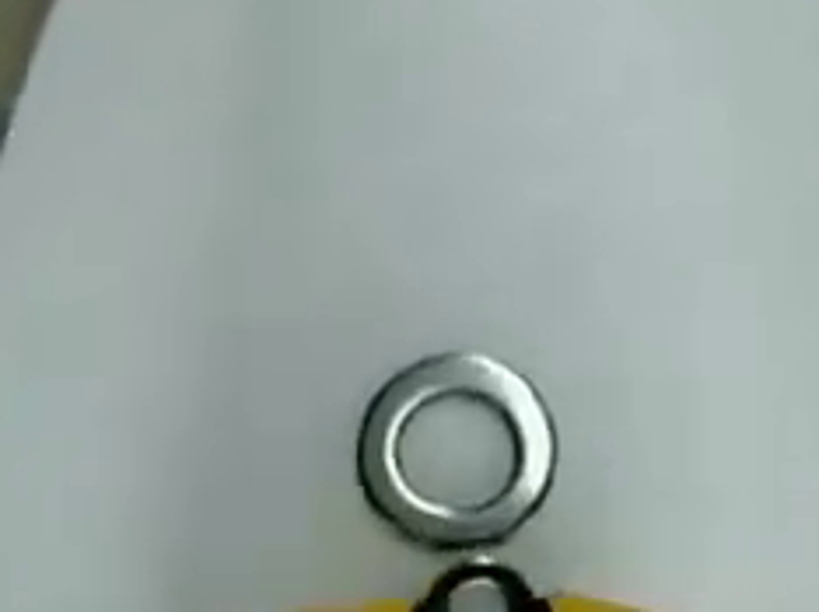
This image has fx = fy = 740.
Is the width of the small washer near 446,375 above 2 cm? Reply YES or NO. YES
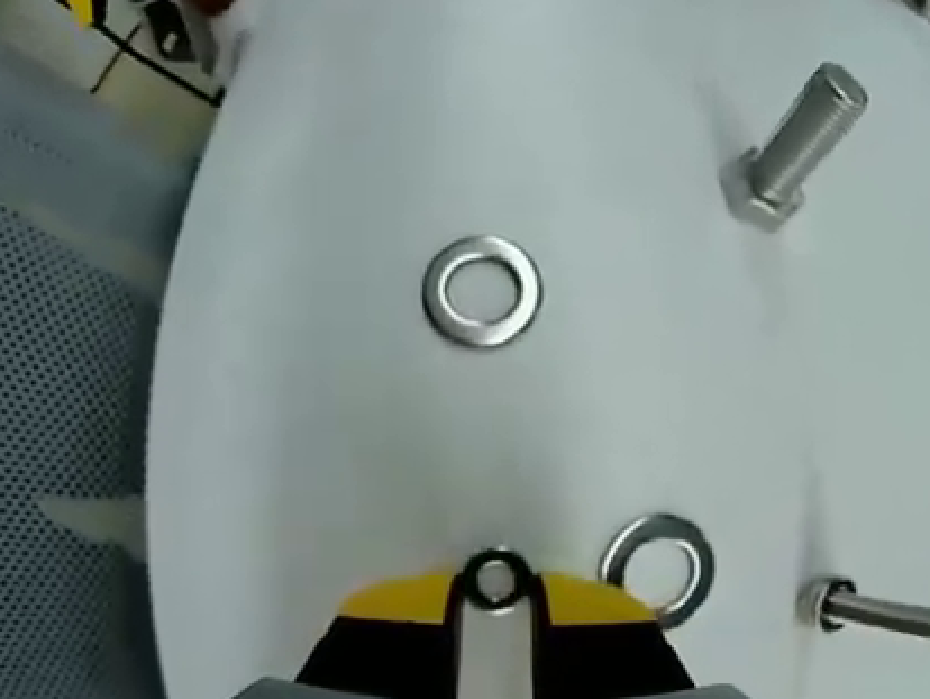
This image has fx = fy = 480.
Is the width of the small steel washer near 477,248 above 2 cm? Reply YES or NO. YES
